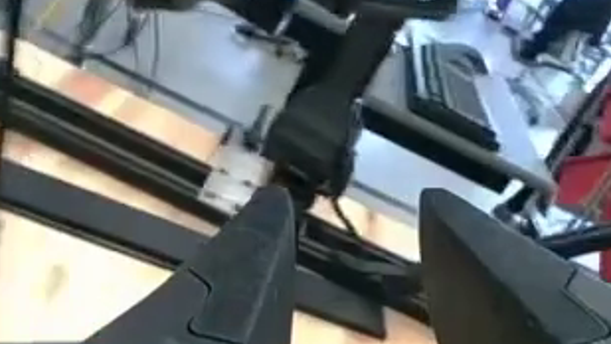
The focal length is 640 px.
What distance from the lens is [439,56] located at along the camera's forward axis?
1.255 metres

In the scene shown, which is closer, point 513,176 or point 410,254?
point 410,254

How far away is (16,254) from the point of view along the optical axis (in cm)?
51.6

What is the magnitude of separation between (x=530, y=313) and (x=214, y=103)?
2695 mm

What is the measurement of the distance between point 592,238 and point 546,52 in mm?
3842

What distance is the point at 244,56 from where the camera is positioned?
3.318 m

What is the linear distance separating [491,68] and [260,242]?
1.394m

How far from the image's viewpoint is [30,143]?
63.3cm

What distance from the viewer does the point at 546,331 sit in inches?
2.54

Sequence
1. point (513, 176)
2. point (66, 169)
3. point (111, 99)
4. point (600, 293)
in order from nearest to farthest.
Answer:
point (600, 293), point (66, 169), point (111, 99), point (513, 176)

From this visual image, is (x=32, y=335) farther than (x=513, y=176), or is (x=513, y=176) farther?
(x=513, y=176)

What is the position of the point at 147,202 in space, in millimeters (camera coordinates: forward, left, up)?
(639, 156, -29)

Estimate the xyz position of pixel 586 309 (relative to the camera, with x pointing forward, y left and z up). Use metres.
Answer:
(0.066, -0.028, -0.014)

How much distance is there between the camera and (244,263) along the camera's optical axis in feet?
0.250

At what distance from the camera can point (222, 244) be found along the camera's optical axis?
0.082 m

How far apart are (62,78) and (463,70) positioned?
2.582 feet

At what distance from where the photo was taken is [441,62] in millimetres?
1208

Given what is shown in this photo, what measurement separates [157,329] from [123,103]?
0.747 meters

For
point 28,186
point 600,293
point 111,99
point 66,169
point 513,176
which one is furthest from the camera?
point 513,176

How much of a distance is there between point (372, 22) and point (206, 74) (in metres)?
2.438

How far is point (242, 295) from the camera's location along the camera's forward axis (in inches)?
2.73

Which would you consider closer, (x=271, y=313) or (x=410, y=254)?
(x=271, y=313)

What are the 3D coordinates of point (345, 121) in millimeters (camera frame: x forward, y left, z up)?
(584, -36, 47)
